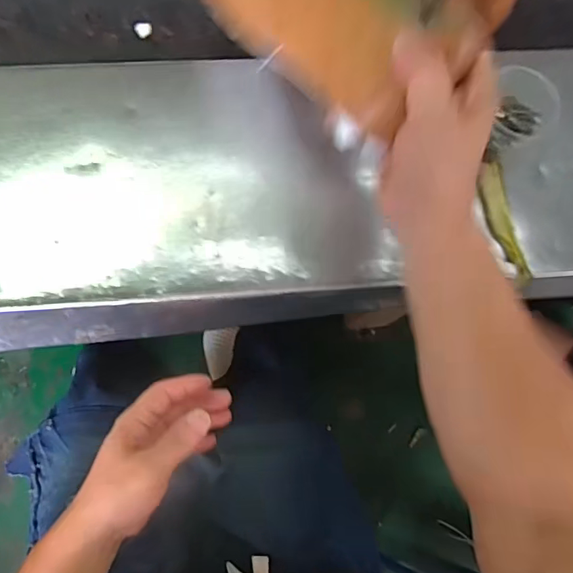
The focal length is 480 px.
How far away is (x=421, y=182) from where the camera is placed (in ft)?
1.184

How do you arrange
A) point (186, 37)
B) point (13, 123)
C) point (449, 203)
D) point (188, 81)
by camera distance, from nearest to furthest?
point (449, 203) → point (13, 123) → point (188, 81) → point (186, 37)

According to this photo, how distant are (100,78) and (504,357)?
39.7cm

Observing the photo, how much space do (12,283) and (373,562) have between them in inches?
18.73

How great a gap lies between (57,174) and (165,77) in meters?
0.135

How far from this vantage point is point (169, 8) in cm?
53.7

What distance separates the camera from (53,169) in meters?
0.409

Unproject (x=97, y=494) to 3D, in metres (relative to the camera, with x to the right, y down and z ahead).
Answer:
(-0.133, 0.147, 0.307)

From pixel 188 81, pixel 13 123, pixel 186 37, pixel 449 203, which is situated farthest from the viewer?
pixel 186 37

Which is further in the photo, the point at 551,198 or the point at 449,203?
the point at 551,198

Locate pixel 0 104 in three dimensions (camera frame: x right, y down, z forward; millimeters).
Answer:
(-244, -153, 408)

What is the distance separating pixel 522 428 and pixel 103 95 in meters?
0.421

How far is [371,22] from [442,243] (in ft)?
0.492

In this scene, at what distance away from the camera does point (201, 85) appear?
47.4 cm

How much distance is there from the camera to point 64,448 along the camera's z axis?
0.495m

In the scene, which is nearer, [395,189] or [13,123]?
[395,189]

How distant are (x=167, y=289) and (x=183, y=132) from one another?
0.487 ft

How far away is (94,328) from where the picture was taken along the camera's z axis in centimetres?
39.4

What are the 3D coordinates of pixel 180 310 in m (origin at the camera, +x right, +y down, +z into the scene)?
(-0.092, 0.022, 0.408)

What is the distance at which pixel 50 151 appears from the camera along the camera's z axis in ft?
1.350

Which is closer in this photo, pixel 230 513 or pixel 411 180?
pixel 411 180

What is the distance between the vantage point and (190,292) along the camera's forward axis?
40.3 cm

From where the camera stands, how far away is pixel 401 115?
35.2 cm
